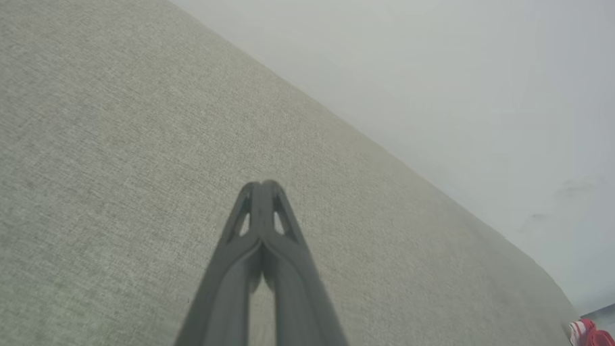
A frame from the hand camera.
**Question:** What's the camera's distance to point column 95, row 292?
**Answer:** 5.7 in.

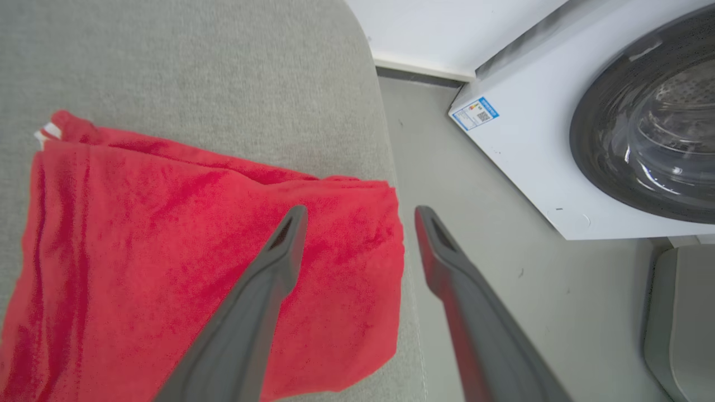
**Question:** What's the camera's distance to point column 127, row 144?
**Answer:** 5.6 in.

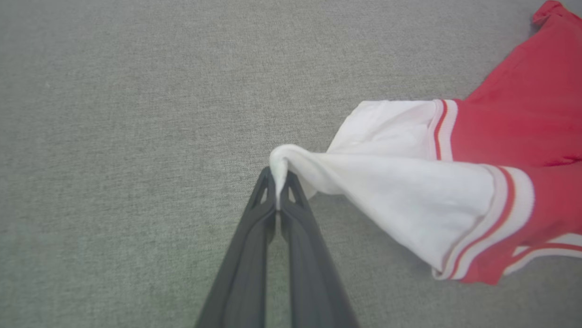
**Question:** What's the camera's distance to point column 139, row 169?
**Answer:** 5.6 in.

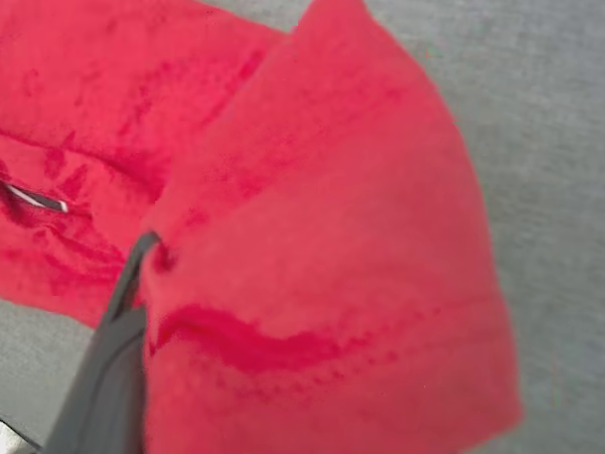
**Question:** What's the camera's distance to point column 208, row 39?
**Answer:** 6.6 in.

